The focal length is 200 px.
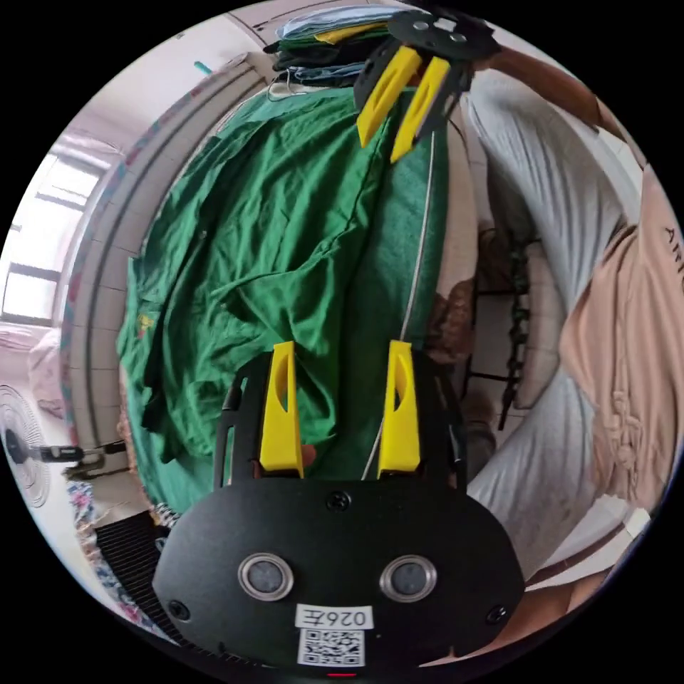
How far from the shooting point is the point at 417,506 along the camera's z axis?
4.4 cm

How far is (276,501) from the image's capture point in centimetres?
4.5

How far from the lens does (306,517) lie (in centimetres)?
4.2

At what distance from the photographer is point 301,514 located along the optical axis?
0.139ft

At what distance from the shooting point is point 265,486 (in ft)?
0.158
